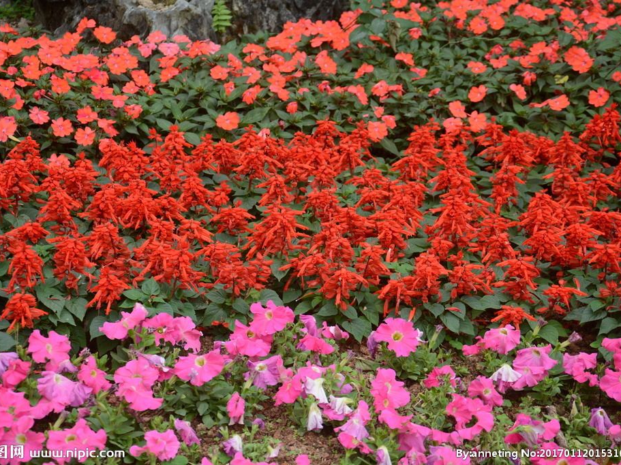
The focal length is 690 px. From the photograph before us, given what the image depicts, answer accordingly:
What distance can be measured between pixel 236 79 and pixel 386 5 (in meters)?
2.19

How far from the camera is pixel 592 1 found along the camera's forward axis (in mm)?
7256

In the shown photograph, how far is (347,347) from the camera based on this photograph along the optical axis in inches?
153

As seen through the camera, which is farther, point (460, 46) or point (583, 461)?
point (460, 46)

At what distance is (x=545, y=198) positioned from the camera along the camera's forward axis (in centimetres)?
439

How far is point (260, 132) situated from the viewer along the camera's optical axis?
5259mm

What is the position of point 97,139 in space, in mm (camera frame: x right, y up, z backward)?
(-1593, 700, -5173)

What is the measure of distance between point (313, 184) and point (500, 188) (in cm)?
127

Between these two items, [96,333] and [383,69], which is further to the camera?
[383,69]

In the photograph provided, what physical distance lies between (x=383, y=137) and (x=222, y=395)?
2943 millimetres

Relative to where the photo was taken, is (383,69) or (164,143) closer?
(164,143)

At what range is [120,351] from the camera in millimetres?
3424

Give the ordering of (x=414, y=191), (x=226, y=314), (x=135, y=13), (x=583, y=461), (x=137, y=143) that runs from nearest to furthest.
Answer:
(x=583, y=461), (x=226, y=314), (x=414, y=191), (x=137, y=143), (x=135, y=13)

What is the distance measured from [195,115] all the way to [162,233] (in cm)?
210

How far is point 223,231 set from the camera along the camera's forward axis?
4.29m

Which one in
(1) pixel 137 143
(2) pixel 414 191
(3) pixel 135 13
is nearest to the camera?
(2) pixel 414 191

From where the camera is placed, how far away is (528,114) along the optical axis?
19.5 feet

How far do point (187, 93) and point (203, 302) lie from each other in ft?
8.60

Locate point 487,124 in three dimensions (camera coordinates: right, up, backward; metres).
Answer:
(1.48, 0.91, -5.76)

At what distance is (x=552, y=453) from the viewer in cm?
309

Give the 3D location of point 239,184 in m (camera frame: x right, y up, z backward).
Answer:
(-0.49, 0.33, -4.78)

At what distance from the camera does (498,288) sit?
4045 mm

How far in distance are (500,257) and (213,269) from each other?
171 centimetres
